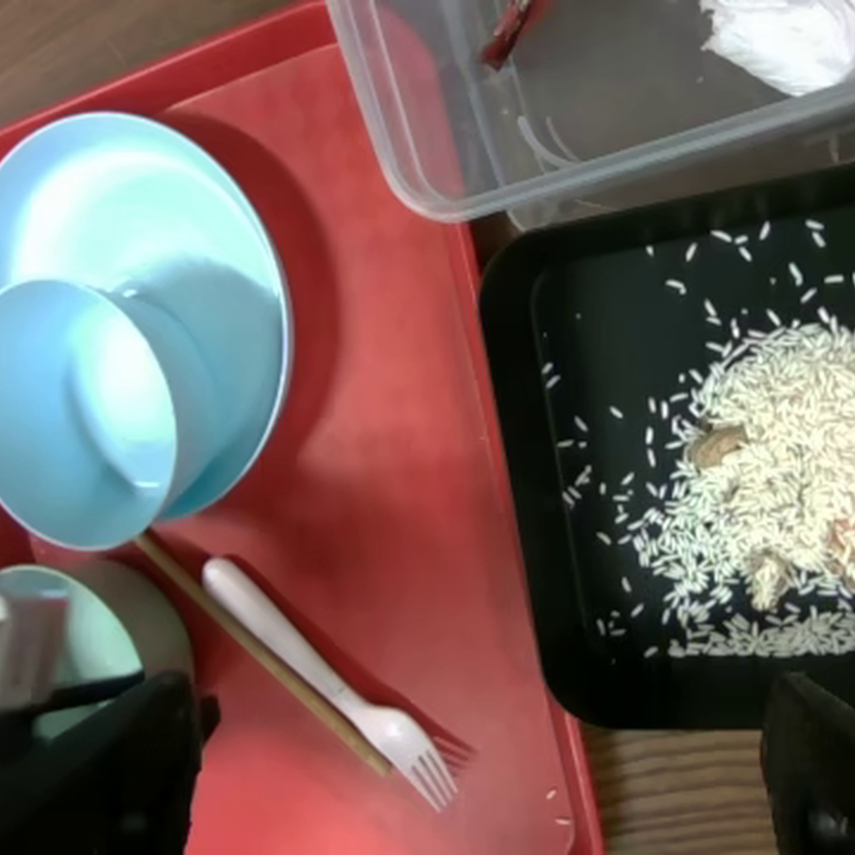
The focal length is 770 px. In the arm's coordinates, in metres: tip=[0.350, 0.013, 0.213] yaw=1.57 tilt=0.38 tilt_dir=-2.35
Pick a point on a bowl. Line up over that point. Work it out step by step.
Bowl: pixel (93, 428)
Where the gripper would land: (636, 429)
Error right in the picture ≈ -0.264 m
Error up in the picture ≈ -0.013 m
Picture right, in the arm's axes = (cos(yaw), sin(yaw)) = (cos(1.57), sin(1.57)) = (0.001, 1.000)
Picture up, in the arm's axes = (-sin(yaw), cos(yaw)) = (-1.000, 0.001)
Move = error right · picture right + error up · picture up = -0.264 · (0.001, 1.000) + (-0.013) · (-1.000, 0.001) = (0.013, -0.264) m
Target = tip + move = (0.350, 0.013) + (0.013, -0.264) = (0.363, -0.251) m
Distance to move = √(0.013² + (-0.264)²) = 0.264 m
Lined up before the move (within 0.02 m)? 0.264 ≥ 0.02, so no
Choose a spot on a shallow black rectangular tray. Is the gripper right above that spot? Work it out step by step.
Shallow black rectangular tray: pixel (585, 317)
Where the gripper would land: (636, 429)
Error right in the picture ≈ -0.021 m
Error up in the picture ≈ 0.044 m
Picture right, in the arm's axes = (cos(yaw), sin(yaw)) = (cos(1.57), sin(1.57)) = (0.001, 1.000)
Picture up, in the arm's axes = (-sin(yaw), cos(yaw)) = (-1.000, 0.001)
Move = error right · picture right + error up · picture up = -0.021 · (0.001, 1.000) + 0.044 · (-1.000, 0.001) = (-0.044, -0.021) m
Target = tip + move = (0.350, 0.013) + (-0.044, -0.021) = (0.306, -0.008) m
Distance to move = √((-0.044)² + (-0.021)²) = 0.049 m
Lined up (within 0.02 m)? 0.049 ≥ 0.02, so no
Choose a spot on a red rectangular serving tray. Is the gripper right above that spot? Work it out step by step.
Red rectangular serving tray: pixel (362, 521)
Where the gripper would land: (636, 429)
Error right in the picture ≈ -0.120 m
Error up in the picture ≈ -0.048 m
Picture right, in the arm's axes = (cos(yaw), sin(yaw)) = (cos(1.57), sin(1.57)) = (0.001, 1.000)
Picture up, in the arm's axes = (-sin(yaw), cos(yaw)) = (-1.000, 0.001)
Move = error right · picture right + error up · picture up = -0.120 · (0.001, 1.000) + (-0.048) · (-1.000, 0.001) = (0.048, -0.120) m
Target = tip + move = (0.350, 0.013) + (0.048, -0.120) = (0.398, -0.107) m
Distance to move = √(0.048² + (-0.120)²) = 0.129 m
Lined up (within 0.02 m)? 0.129 ≥ 0.02, so no
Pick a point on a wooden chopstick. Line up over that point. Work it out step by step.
Wooden chopstick: pixel (184, 580)
Where the gripper would land: (636, 429)
Error right in the picture ≈ -0.214 m
Error up in the picture ≈ -0.086 m
Picture right, in the arm's axes = (cos(yaw), sin(yaw)) = (cos(1.57), sin(1.57)) = (0.001, 1.000)
Picture up, in the arm's axes = (-sin(yaw), cos(yaw)) = (-1.000, 0.001)
Move = error right · picture right + error up · picture up = -0.214 · (0.001, 1.000) + (-0.086) · (-1.000, 0.001) = (0.086, -0.214) m
Target = tip + move = (0.350, 0.013) + (0.086, -0.214) = (0.436, -0.201) m
Distance to move = √(0.086² + (-0.214)²) = 0.231 m
Lined up before the move (within 0.02 m)? 0.231 ≥ 0.02, so no
